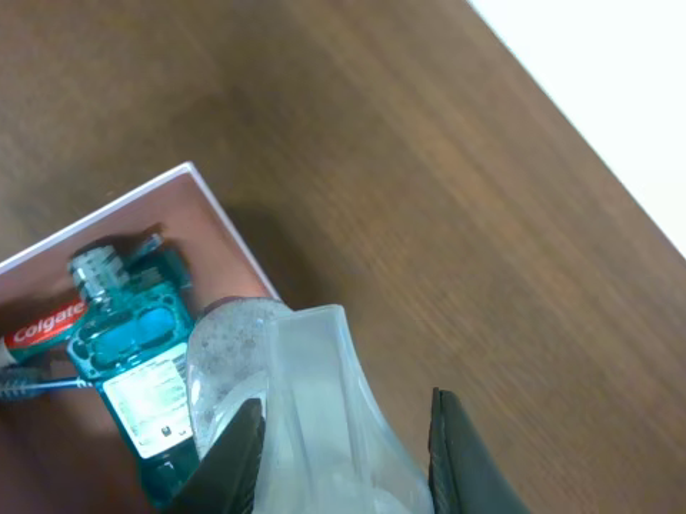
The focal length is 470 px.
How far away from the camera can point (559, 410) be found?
41.7cm

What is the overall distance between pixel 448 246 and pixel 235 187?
18.8 cm

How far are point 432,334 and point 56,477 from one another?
29.9 centimetres

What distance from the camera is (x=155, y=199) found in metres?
0.28

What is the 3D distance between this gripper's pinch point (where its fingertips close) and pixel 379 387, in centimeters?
29.3

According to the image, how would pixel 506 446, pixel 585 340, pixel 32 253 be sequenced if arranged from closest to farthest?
pixel 32 253 < pixel 506 446 < pixel 585 340

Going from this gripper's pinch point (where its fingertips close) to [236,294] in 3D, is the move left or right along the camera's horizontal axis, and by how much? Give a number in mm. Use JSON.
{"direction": "left", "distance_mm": 77}

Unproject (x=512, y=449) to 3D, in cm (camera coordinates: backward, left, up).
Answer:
(-40.0, -14.4, -16.4)

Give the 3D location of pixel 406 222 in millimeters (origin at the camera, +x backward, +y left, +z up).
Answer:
(-401, -54, 30)

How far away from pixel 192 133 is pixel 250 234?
94 millimetres

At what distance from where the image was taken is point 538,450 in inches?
16.01

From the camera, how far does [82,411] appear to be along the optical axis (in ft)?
1.04

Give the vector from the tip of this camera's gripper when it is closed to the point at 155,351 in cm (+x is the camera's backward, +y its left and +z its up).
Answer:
(-20.3, 11.8, -2.8)

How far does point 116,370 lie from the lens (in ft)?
0.95

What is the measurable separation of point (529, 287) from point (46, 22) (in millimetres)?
456

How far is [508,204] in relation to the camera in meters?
0.43

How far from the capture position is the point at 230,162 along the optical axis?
0.37 m

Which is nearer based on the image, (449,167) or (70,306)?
(70,306)

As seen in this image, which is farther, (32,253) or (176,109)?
(176,109)

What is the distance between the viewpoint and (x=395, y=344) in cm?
38.5

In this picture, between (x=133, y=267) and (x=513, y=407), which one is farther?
(x=513, y=407)

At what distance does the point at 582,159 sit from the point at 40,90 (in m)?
0.48

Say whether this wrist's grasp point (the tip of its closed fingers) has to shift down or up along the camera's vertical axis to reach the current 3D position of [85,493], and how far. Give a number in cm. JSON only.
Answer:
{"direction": "down", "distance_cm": 13.0}

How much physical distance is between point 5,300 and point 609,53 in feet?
1.61

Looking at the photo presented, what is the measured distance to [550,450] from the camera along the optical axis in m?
0.41

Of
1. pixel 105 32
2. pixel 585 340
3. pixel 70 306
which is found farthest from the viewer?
pixel 585 340

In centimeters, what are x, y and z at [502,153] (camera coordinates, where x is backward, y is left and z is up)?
(-43.6, -14.7, 9.6)
